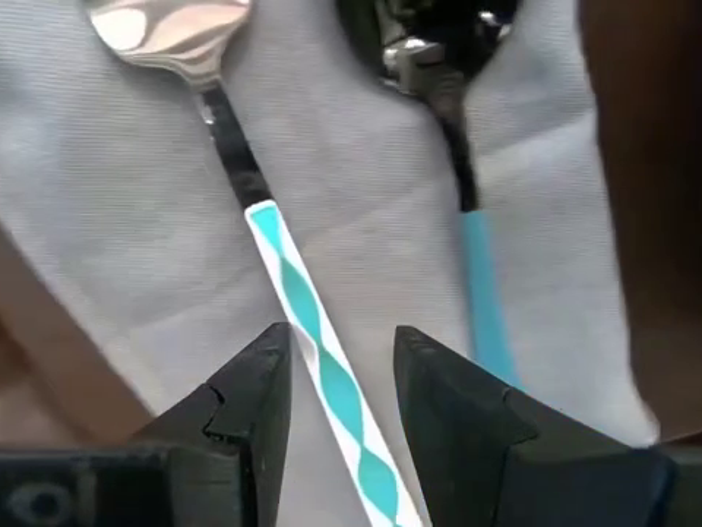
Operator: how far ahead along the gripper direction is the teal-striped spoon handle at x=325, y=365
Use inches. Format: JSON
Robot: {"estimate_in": 0.3}
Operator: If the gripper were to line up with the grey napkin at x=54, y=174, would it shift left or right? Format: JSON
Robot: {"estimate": "left"}
